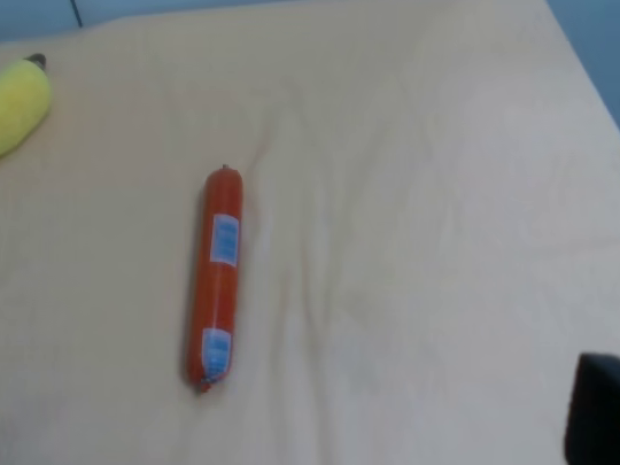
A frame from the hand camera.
Input: What's the camera depth reading for the spot at (32, 388)? Round it. Say it as you would aloud.
Output: Forty-two centimetres
Input: Please identify which of the spot at (384, 281) and the spot at (55, 82) is nearest the camera.
Output: The spot at (384, 281)
Input: Give me the depth of the spot at (148, 18). Round it. Say it as you would aloud.
Output: Sixty-four centimetres
Input: Tell me the distance from the viewpoint to the spot at (505, 378). Round it. Say it as you would aloud.
Output: Forty centimetres
